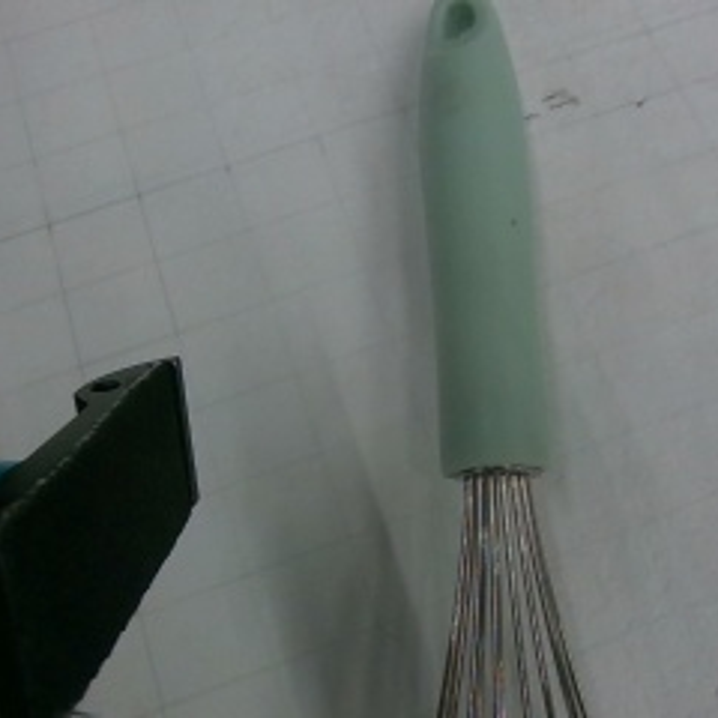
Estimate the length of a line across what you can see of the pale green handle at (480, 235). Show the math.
Physical size ≈ 2.3 cm
Edges: (429, 239), (534, 232)
Apparent size = √((534 − 429)² + (239 − 232)²) = 105 px
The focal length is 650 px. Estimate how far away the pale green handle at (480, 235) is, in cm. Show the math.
Depth = focal length × physical size ÷ apparent size = 650 × 2.3 ÷ 105 = 14.2 cm
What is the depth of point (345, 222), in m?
0.163
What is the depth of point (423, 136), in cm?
15.3
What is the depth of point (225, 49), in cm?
17.7
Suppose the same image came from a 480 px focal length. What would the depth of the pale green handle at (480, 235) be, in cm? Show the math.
Depth = focal length × physical size ÷ apparent size = 480 × 2.3 ÷ 105 = 10.5 cm
